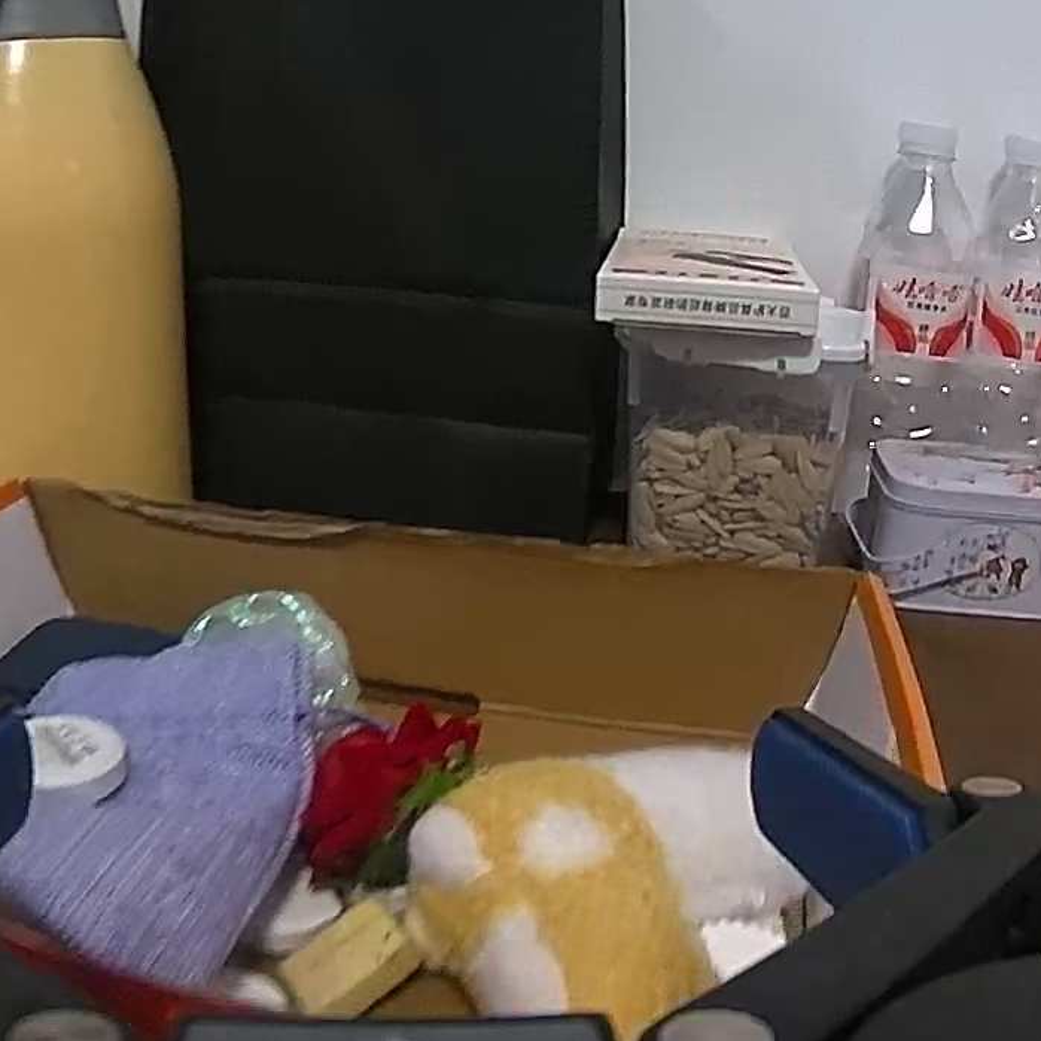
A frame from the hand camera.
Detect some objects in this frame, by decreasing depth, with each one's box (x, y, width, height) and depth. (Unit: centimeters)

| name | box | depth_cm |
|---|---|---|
| clear plastic water bottle | [834, 122, 140, 390] | 52.5 |
| clear plastic food container | [620, 302, 247, 265] | 49.6 |
| red fabric flower | [301, 703, 179, 176] | 27.5 |

